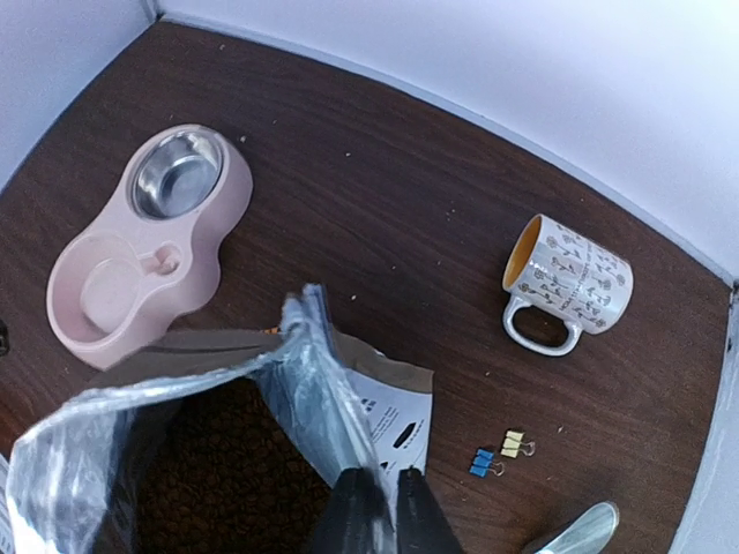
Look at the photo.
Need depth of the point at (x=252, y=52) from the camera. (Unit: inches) 20.5 inches
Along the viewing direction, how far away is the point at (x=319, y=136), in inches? 18.5 inches
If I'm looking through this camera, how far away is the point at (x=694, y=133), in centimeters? 34.0 centimeters
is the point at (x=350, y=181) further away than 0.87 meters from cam no
